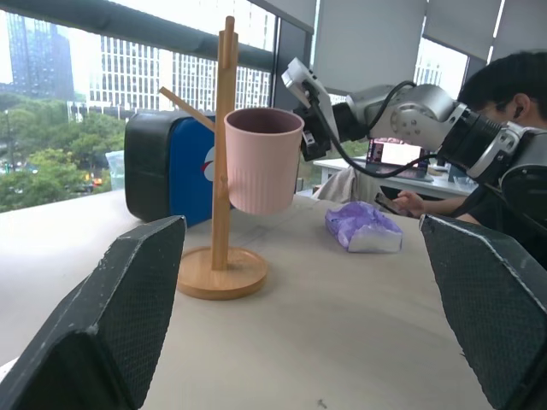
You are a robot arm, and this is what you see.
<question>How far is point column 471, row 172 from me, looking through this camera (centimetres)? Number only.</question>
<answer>36</answer>
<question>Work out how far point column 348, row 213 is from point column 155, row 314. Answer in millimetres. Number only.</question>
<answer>505</answer>
